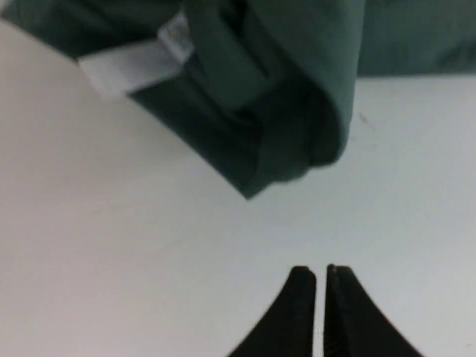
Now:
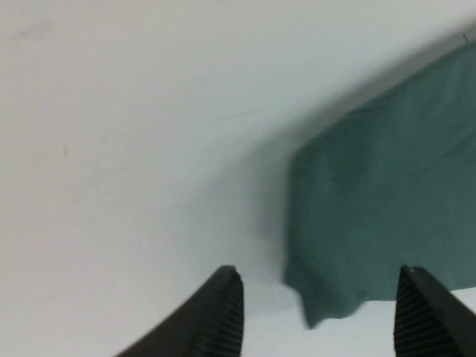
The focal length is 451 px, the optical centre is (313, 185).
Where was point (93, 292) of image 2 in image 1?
out of view
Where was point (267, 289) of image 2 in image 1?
out of view
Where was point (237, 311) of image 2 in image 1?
on the gripper
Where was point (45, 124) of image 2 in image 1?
out of view
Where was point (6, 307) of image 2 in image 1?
out of view
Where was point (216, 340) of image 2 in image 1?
on the gripper
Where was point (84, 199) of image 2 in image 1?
out of view
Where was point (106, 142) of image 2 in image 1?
out of view
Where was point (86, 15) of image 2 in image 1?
out of view
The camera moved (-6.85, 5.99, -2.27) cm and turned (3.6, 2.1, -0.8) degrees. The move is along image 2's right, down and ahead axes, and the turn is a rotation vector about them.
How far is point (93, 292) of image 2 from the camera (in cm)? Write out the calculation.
Match in image 1: out of view, so can't triangulate
Estimated depth ≈ 24.8 cm
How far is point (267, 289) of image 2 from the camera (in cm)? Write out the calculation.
Match in image 1: out of view, so can't triangulate
Estimated depth ≈ 27.6 cm
